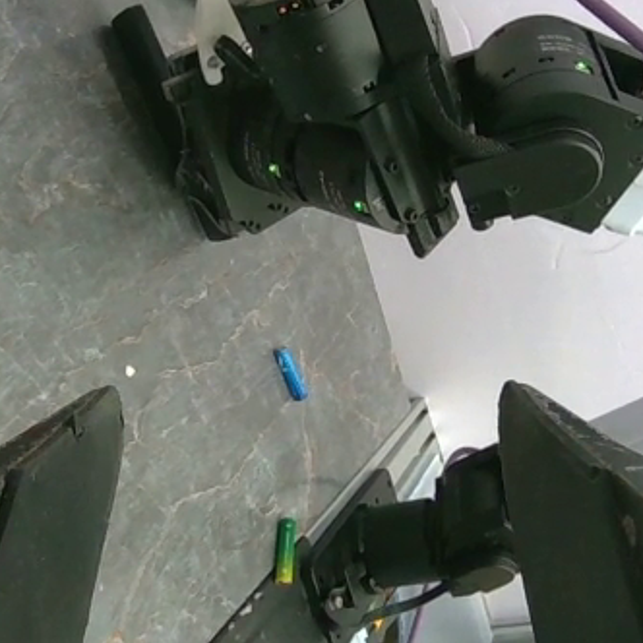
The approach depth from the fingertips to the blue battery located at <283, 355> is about 253 mm.
